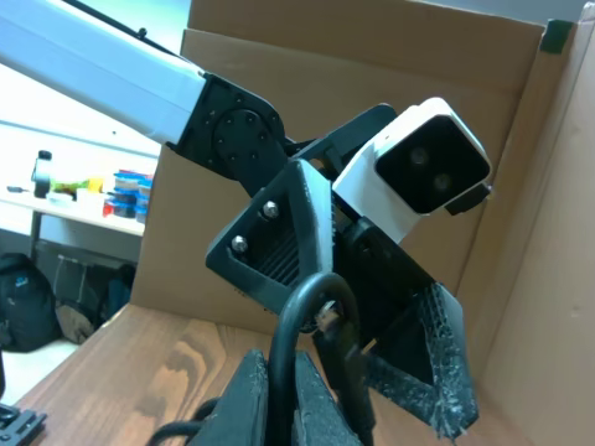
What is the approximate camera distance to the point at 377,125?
28.1 centimetres

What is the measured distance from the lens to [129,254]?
227.8 centimetres

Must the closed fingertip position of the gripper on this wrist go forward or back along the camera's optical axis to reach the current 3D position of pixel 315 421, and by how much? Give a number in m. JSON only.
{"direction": "back", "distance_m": 0.033}

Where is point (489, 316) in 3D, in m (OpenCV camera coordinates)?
(0.406, 0.199, 0.868)

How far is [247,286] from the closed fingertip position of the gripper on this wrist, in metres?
0.071

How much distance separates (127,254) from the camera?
2.278 meters

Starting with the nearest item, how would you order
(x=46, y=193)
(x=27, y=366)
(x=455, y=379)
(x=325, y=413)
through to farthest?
(x=325, y=413)
(x=455, y=379)
(x=27, y=366)
(x=46, y=193)

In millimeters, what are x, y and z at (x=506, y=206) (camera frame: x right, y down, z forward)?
(430, -35, 846)

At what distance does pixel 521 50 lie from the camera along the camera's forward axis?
0.831 m

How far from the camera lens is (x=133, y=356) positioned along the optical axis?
0.667 metres

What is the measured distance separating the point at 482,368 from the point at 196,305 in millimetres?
633

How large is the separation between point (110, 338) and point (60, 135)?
1.991 m

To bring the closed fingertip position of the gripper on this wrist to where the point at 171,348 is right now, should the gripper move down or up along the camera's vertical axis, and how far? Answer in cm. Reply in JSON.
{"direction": "down", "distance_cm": 19.3}

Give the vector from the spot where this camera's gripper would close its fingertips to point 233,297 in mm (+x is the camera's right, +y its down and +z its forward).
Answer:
(-133, 126, 763)

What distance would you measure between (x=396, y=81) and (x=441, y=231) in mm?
328

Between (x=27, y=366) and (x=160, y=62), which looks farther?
(x=27, y=366)

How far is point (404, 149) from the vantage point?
19.9 centimetres

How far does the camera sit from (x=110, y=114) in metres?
0.259

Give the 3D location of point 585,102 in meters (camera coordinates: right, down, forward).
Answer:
(0.540, -0.227, 0.771)

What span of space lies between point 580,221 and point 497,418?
39.0cm

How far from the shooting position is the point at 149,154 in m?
2.245

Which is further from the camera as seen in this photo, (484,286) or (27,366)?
(27,366)

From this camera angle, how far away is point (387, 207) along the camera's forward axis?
21.5 cm

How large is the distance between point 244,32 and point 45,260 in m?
2.017

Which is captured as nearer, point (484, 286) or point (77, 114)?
point (484, 286)

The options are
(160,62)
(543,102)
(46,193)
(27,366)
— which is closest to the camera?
(160,62)

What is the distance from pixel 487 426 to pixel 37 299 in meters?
1.962
